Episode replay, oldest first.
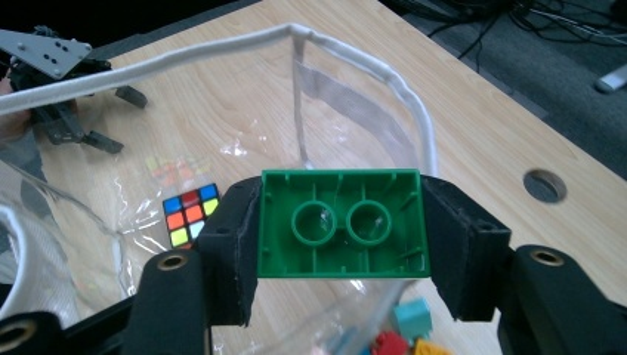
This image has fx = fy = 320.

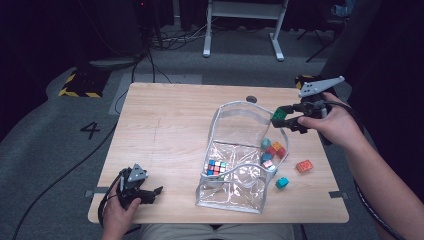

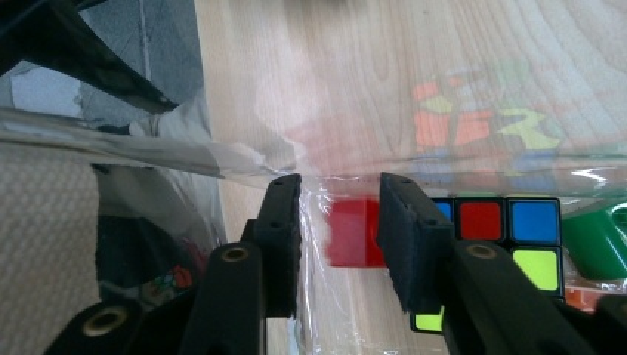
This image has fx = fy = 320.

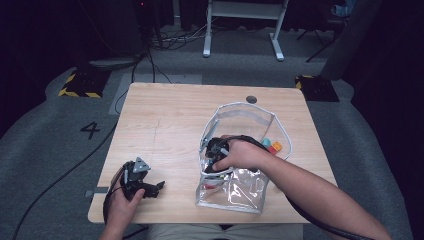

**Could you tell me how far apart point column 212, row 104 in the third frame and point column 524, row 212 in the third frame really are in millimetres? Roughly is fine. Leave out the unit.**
203

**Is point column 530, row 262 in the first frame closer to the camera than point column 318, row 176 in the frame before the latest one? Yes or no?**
Yes

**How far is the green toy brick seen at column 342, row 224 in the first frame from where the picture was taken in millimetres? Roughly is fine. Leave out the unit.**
98

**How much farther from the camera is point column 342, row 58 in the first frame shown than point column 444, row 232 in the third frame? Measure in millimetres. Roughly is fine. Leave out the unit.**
145

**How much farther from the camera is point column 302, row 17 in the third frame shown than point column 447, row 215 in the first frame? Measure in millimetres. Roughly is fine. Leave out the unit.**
139

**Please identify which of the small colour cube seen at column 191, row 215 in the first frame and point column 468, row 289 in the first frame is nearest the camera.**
point column 468, row 289 in the first frame

